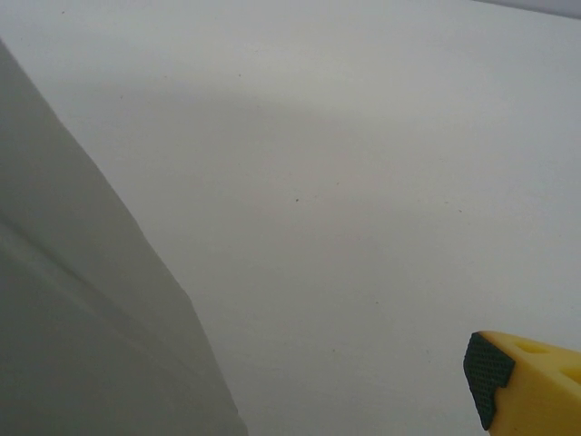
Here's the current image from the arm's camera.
deeper of the spot at pixel (x=385, y=255) and the spot at pixel (x=294, y=403)	spot at pixel (x=385, y=255)
depth of the spot at pixel (x=429, y=311) (millimetres)	183
the spot at pixel (x=202, y=109) distance from viewpoint (millimetres)	241
sensor-to-spot at pixel (x=126, y=252) distance (millimetres)	189
the spot at pixel (x=522, y=302) camera range (millimetres)	188
camera-to-spot at pixel (x=138, y=202) distance (millimetres)	204
